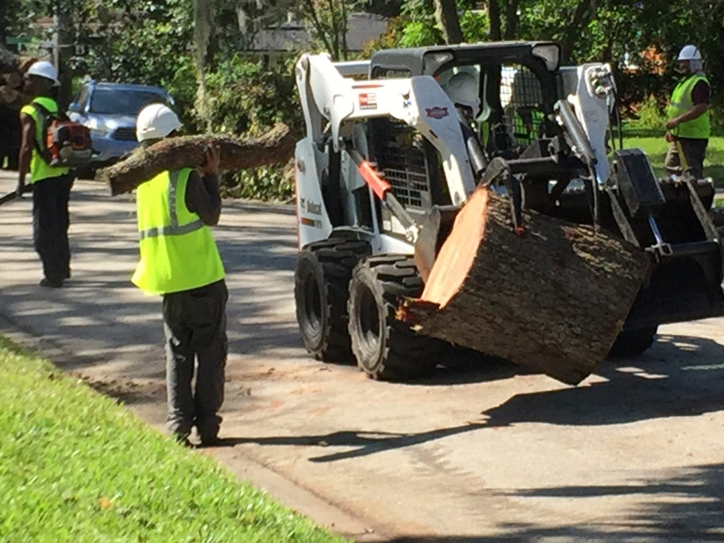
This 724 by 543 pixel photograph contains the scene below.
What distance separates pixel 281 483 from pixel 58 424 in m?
1.20

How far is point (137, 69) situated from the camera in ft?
120

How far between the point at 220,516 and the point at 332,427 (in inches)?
120

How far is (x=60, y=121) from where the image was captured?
15379mm

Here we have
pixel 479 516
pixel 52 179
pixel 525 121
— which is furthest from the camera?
pixel 52 179

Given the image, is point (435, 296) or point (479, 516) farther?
point (435, 296)

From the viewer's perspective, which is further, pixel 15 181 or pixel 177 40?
pixel 177 40

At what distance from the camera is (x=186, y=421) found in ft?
31.7

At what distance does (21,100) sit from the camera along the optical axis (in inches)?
1332

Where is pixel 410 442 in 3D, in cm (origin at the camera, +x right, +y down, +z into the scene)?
(28, 99, 955)

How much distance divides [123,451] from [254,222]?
562 inches

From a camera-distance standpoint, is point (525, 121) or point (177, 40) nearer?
point (525, 121)

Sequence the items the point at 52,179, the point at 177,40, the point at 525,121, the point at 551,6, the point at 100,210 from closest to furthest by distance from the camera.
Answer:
the point at 525,121 < the point at 52,179 < the point at 100,210 < the point at 551,6 < the point at 177,40

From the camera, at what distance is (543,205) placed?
1099cm

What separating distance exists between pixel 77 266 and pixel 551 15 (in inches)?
570

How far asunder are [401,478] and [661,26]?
19.4 metres

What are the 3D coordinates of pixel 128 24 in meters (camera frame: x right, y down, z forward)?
(-5.37, -5.68, 37.73)

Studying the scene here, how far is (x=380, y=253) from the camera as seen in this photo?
484 inches

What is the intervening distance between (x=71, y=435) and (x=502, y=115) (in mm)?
5125

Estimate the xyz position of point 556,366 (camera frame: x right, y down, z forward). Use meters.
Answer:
(1.19, 0.58, 10.05)

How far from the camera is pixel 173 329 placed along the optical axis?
380 inches

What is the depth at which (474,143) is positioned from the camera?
1094 cm

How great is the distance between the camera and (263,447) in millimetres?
9671
